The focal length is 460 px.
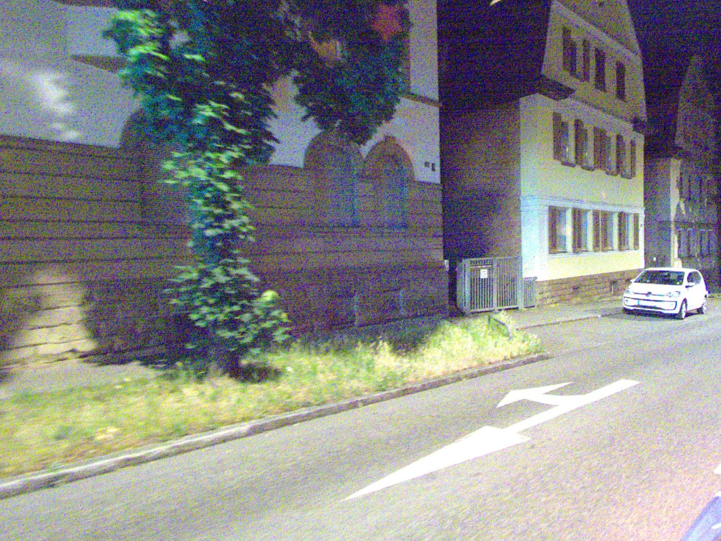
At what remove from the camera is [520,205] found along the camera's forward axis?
1525cm

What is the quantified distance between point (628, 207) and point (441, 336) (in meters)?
15.6

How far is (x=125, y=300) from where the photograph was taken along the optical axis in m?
6.91

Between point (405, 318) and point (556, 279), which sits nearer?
point (405, 318)

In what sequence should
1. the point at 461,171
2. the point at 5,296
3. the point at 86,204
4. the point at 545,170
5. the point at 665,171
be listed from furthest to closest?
the point at 665,171 → the point at 461,171 → the point at 545,170 → the point at 86,204 → the point at 5,296

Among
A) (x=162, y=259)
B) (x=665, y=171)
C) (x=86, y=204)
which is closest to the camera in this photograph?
(x=86, y=204)

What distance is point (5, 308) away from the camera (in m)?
6.00

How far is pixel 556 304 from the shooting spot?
1521 centimetres

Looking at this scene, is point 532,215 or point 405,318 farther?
point 532,215

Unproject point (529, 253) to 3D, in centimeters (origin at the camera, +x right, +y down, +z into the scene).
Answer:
(558, -55, 1505)

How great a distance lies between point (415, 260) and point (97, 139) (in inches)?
274

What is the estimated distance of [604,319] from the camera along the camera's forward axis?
41.2 ft

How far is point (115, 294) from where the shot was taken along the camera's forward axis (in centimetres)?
678

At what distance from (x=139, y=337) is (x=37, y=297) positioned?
1.43 metres

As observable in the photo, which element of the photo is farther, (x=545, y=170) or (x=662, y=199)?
(x=662, y=199)

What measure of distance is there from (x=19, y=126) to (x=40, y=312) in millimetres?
2413

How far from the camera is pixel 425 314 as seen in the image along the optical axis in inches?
443

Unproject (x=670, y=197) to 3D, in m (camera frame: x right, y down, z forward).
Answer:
(15.81, -3.58, 23.16)

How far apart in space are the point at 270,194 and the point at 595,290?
14.0 meters

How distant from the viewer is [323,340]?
27.3 ft

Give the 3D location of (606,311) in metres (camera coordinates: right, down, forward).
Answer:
(7.47, 1.21, 13.82)

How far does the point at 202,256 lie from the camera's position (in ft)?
16.3

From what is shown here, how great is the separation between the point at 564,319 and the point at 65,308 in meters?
11.1
